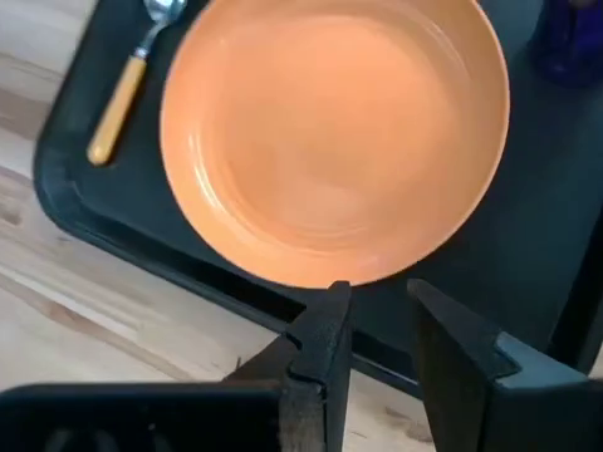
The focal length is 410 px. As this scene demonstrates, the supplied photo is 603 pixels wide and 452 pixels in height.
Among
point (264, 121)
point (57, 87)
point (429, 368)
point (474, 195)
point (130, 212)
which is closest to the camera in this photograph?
point (429, 368)

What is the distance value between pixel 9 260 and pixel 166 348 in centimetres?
17.7

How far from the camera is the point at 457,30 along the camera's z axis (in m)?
0.276

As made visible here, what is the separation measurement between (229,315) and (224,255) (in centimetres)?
6.0

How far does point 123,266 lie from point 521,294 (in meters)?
0.315

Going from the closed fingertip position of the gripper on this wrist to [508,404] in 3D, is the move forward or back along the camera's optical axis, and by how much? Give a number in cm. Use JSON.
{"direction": "back", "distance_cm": 5.5}

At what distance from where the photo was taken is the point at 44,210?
35.9 cm

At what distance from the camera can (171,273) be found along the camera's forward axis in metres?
0.322

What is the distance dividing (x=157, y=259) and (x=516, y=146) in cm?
28.3

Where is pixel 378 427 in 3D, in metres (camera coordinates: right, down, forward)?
(0.055, 0.144, 0.285)

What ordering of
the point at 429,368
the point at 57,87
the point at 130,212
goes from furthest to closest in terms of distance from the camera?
the point at 57,87 > the point at 130,212 > the point at 429,368

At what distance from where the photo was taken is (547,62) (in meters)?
0.262

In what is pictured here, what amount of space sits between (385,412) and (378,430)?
0.013 meters

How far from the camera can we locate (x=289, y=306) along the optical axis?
1.003 feet

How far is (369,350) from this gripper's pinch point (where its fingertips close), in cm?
18.9

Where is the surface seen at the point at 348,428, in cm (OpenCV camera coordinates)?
(3.4, 14.7, 29.2)

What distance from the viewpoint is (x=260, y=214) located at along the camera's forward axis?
1.041 ft

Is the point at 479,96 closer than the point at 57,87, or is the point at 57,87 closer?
the point at 479,96

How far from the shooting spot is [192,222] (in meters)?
0.305

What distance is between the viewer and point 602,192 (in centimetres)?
25.5

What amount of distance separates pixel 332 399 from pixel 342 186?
24.7cm

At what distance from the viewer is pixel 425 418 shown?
0.276 metres

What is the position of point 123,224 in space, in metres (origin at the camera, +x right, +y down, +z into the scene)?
(-0.149, -0.002, 0.362)

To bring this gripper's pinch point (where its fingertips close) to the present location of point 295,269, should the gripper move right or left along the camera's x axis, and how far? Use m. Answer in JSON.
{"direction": "left", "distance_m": 0.025}

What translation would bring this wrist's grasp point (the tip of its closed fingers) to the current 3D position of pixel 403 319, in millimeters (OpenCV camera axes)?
(51, 48, 179)

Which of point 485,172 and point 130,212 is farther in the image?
point 130,212

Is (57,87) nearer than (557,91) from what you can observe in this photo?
No
